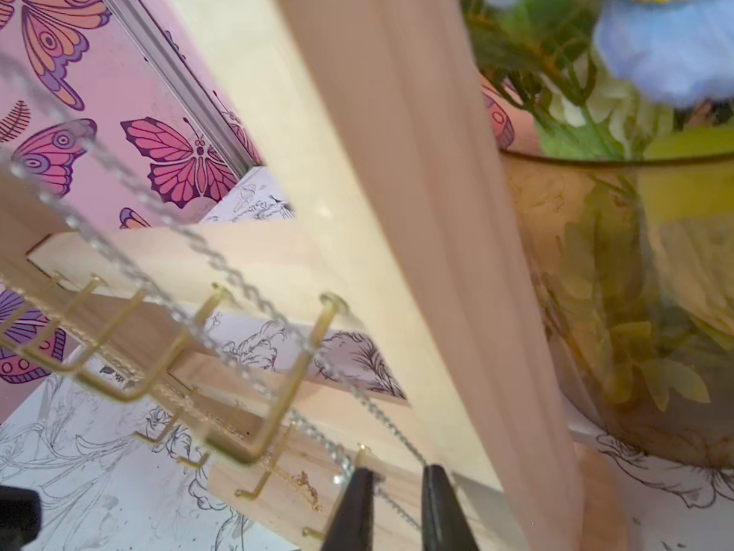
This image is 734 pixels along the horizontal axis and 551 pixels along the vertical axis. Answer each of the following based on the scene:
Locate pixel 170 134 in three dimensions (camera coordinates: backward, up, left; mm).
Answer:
(-667, 211, 312)

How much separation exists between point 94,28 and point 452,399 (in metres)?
0.73

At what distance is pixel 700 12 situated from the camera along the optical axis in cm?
5.7

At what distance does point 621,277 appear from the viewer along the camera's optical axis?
11.6 centimetres

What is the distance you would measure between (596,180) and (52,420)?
555mm

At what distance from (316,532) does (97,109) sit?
2.024ft

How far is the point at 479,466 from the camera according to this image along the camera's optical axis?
0.270 ft

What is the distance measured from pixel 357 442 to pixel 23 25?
0.66m

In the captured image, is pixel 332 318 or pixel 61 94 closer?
pixel 332 318

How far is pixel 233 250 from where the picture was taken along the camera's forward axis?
0.10 metres

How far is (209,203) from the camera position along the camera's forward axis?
726 mm

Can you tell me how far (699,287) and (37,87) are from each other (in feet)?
2.34

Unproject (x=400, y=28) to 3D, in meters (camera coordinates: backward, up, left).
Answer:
(-0.046, 0.027, -0.004)

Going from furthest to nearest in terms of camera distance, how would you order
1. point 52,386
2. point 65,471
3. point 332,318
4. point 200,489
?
1. point 52,386
2. point 65,471
3. point 200,489
4. point 332,318

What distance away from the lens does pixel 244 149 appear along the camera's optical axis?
71.6 cm

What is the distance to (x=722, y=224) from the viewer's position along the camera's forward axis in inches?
3.45

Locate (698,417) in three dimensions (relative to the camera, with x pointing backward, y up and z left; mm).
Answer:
(-153, -52, -132)

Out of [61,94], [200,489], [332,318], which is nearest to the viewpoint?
[332,318]

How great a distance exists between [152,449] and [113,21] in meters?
0.56

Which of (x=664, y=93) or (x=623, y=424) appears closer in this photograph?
(x=664, y=93)

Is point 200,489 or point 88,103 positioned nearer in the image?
point 200,489

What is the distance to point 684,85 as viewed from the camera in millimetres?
58

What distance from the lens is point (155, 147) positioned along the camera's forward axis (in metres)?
0.65
